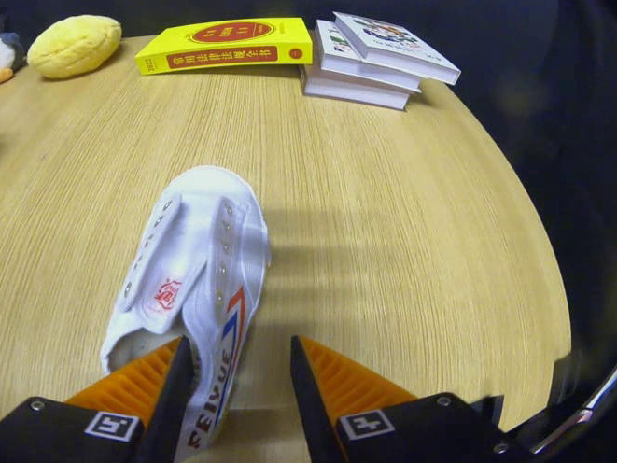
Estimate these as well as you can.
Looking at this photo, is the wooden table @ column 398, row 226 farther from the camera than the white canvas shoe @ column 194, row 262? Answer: Yes
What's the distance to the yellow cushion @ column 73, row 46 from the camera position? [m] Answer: 0.278 metres
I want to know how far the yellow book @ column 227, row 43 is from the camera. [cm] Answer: 34.1 centimetres
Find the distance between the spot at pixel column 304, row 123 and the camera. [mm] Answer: 344 millimetres
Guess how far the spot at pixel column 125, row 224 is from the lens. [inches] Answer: 8.7 inches
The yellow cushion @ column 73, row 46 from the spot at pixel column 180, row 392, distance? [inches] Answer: 20.9 inches
